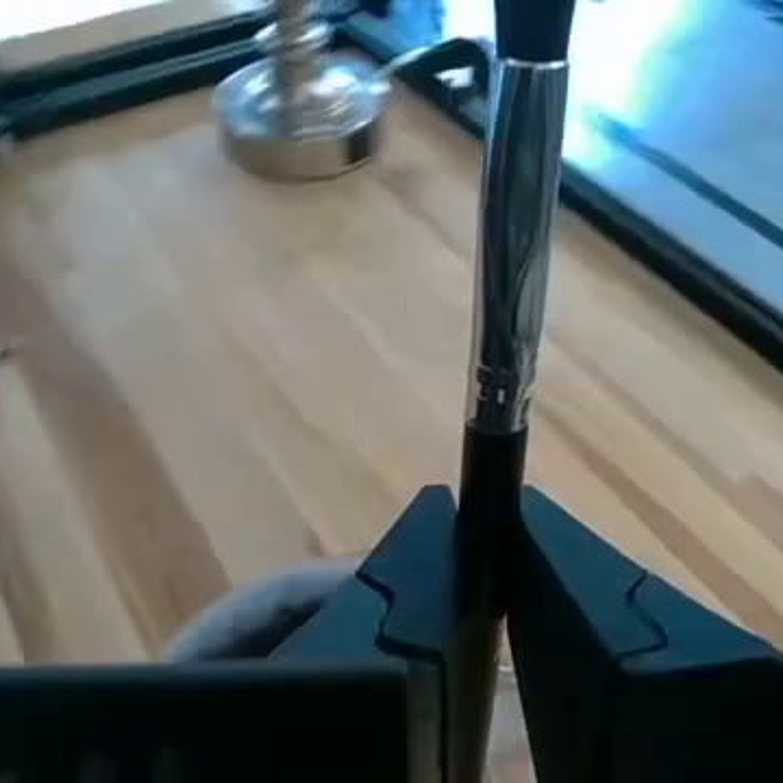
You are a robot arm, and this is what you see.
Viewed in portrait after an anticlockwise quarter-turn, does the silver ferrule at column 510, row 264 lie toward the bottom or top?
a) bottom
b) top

b) top

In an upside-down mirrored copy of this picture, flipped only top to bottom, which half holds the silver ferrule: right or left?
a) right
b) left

a) right

